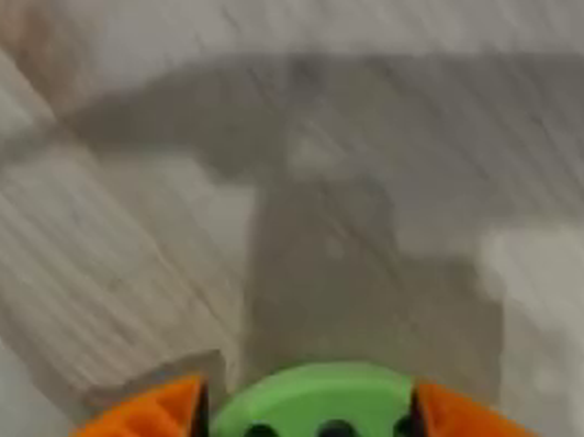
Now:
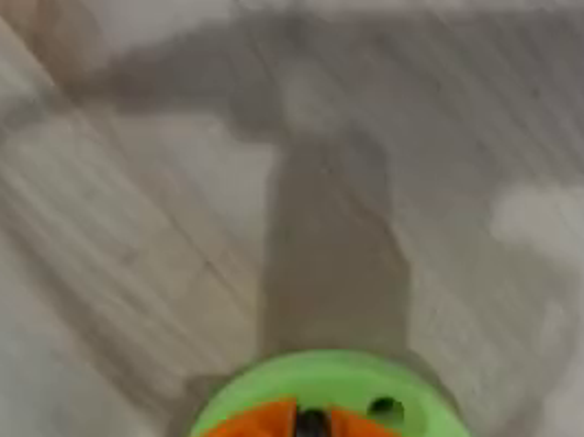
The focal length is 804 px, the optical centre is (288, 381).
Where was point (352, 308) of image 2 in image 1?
[348, 339]
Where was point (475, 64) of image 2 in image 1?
[475, 90]
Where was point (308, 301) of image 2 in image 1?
[302, 332]
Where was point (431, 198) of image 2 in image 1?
[430, 226]
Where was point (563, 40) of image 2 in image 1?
[564, 67]
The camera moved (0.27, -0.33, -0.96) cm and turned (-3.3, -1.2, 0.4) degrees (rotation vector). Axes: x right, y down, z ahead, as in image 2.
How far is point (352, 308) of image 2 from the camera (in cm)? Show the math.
Same point in image 1: (348, 339)
Lens distortion: small
With the camera's turn undone = (348, 339) rotated by (3.3, 1.2, -0.4) degrees = (365, 292)
Parallax in y = 292 − 308 = -16 px
Pixels from centre = 292 − 381 = -89 px
Depth = (focal length × move down − pixels from centre × move ahead) / parallax = (804 × (-0.33) − (-89) × (-0.96)) / (-16) = (-265.32 − 85.44) / (-16) = -350.76 / (-16) = 21.9 cm
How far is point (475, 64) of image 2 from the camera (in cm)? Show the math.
Same point in image 1: (475, 90)
Lens distortion: small
With the camera's turn undone = (475, 90) rotated by (3.3, 1.2, -0.4) degrees = (495, 33)
Parallax in y = 33 − 64 = -31 px
Pixels from centre = 33 − 381 = -348 px
Depth = (focal length × move down − pixels from centre × move ahead) / parallax = (804 × (-0.33) − (-348) × (-0.96)) / (-31) = (-265.32 − 334.08) / (-31) = -599.4 / (-31) = 19.3 cm
